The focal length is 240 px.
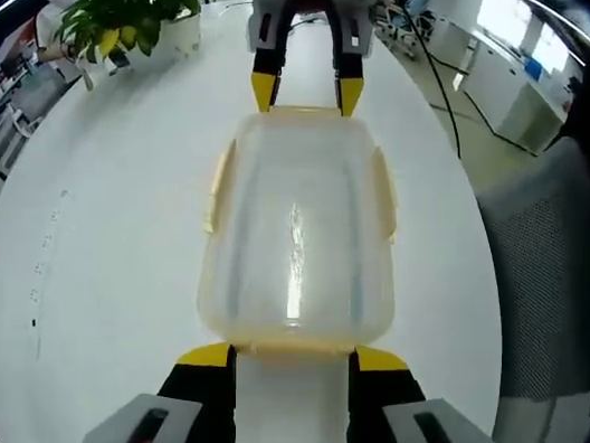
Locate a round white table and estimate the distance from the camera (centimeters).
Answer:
(108, 251), 20.0 centimeters

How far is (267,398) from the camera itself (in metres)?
0.145

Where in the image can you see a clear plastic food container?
(296, 239)

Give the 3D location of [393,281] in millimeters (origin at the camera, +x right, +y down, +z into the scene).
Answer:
(87, 52, 191)

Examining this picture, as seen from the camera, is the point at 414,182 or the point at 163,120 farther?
the point at 163,120

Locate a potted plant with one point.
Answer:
[131, 16]

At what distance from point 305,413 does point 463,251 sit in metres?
0.220

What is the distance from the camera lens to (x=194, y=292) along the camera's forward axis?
0.185 m

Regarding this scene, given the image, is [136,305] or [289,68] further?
[289,68]

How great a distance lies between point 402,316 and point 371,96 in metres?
0.317

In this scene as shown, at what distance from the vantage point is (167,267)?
7.65 inches

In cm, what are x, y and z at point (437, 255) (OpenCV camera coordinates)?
(14.2, 3.2, 20.4)

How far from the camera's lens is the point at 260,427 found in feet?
0.431

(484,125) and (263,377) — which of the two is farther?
(484,125)

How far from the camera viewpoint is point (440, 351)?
6.28 inches

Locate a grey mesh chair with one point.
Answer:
[550, 262]

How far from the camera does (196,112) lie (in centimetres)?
30.2

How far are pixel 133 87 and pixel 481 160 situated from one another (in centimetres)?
220.3

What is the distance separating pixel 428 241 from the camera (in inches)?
8.30

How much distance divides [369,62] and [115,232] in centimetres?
53.0

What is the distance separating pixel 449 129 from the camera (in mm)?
1589
